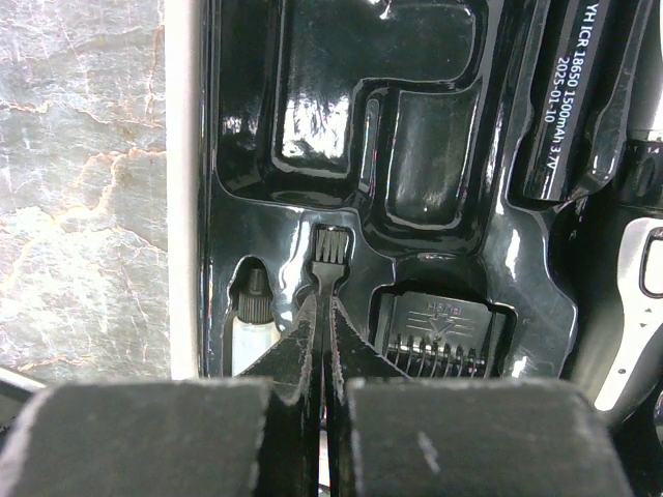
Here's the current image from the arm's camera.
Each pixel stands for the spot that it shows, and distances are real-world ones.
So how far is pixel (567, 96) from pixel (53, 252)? 283 mm
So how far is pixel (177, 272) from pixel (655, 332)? 173 mm
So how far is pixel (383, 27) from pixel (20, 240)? 253 mm
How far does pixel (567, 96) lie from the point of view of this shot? 124 mm
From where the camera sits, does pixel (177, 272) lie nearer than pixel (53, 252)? Yes
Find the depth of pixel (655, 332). 135 mm
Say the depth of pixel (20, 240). 257 mm
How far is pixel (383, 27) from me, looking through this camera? 165 mm
